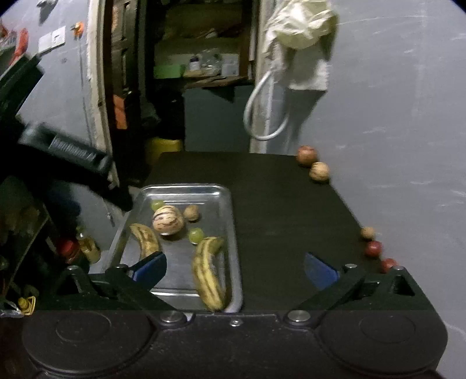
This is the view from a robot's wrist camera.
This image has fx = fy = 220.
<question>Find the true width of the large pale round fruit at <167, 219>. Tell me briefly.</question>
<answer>About 5.2 cm, judging by the image.</answer>
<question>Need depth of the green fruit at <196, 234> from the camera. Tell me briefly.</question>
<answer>34.3 cm.</answer>
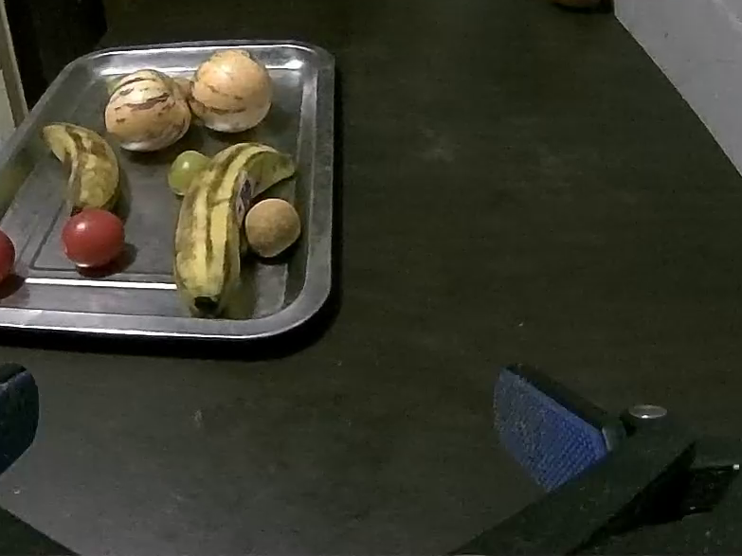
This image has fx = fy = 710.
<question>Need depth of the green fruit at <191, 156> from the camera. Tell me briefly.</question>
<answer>39.0 cm.</answer>
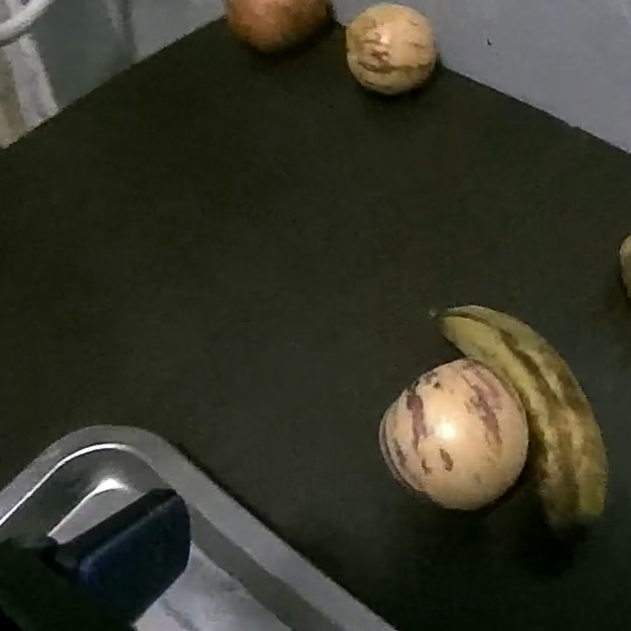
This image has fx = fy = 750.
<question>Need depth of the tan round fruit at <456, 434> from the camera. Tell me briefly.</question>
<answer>23.1 cm.</answer>
